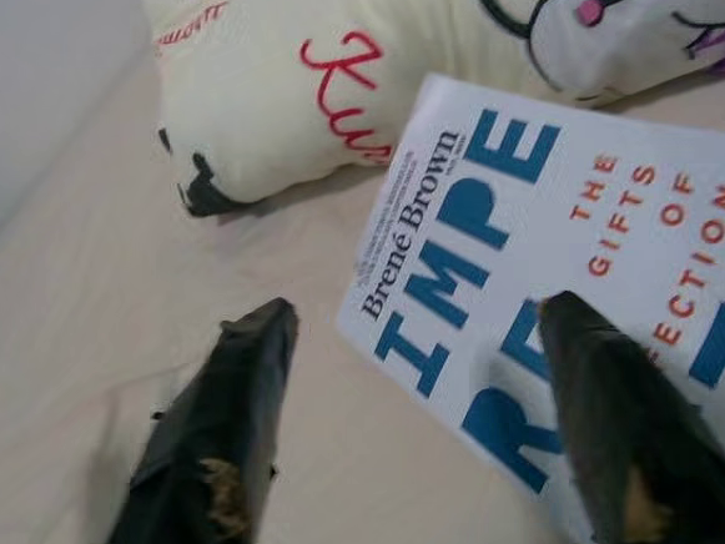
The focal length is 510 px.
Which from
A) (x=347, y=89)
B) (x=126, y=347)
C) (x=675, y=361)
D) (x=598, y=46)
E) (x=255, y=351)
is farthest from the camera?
(x=126, y=347)

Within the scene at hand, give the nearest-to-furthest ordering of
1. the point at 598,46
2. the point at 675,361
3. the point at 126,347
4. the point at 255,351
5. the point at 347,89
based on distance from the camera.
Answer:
the point at 255,351 < the point at 675,361 < the point at 598,46 < the point at 347,89 < the point at 126,347

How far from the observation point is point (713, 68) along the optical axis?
20.0cm

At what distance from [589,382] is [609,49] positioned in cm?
16.3

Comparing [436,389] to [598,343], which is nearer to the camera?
[598,343]

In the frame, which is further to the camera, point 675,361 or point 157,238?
point 157,238

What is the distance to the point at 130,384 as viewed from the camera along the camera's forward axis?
390 millimetres

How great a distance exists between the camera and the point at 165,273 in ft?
1.407

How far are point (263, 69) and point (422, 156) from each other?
0.325 feet

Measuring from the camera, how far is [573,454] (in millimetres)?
89

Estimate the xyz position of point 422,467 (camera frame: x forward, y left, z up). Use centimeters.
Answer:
(20.7, -2.4, -7.8)

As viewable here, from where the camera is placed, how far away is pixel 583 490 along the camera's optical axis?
8.4 cm

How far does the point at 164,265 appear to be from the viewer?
0.438 metres

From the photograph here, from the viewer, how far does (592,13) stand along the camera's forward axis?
0.607ft

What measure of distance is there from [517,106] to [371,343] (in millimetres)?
125

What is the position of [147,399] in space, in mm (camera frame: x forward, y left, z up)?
(366, 152, -90)

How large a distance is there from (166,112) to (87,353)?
0.251 m

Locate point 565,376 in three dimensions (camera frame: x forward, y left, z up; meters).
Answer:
(0.093, -0.037, -0.019)

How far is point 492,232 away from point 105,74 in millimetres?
819

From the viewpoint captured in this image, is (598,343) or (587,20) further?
(587,20)

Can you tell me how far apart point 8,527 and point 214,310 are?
255mm

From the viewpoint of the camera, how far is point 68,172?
789mm

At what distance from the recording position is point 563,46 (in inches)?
7.73
